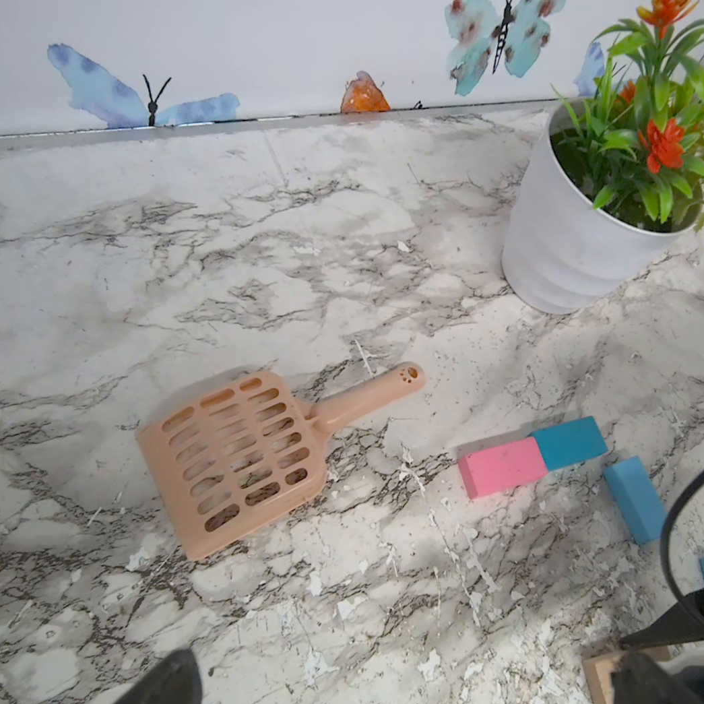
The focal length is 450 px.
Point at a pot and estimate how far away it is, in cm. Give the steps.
Location: (574, 250)
Opposite edges: (522, 182), (619, 284)
Size in pixels = sqrt((619 - 522)**2 + (284 - 182)**2) = 141 px
Real size ~ 10.6 cm
Distance = focal length * real size / size in pixels = 450 * 10.6 / 141 = 33.8 cm
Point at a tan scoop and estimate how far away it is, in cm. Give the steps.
Location: (233, 453)
Opposite edges: (162, 498), (415, 365)
Size in pixels = sqrt((415 - 162)**2 + (498 - 365)**2) = 286 px
Real size ~ 18.9 cm
Distance = focal length * real size / size in pixels = 450 * 18.9 / 286 = 29.7 cm
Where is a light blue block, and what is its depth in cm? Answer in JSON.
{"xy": [628, 481], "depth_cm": 34.8}
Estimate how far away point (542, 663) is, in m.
0.297
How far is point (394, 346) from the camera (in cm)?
36.0
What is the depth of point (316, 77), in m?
0.438
